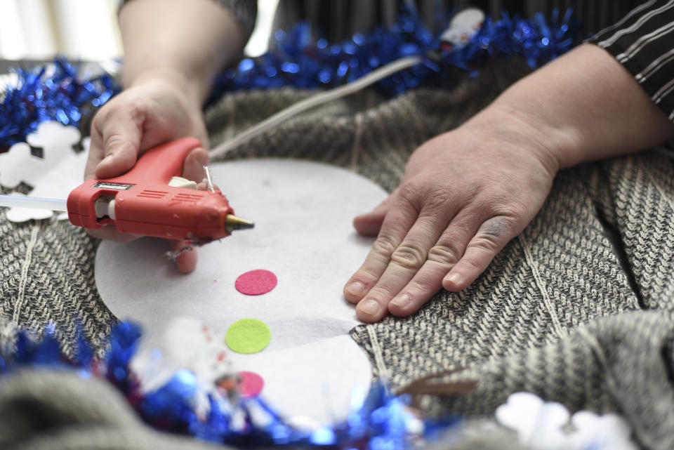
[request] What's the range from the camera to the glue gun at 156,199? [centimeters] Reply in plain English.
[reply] The camera is 60.9 cm from the glue gun at 156,199.
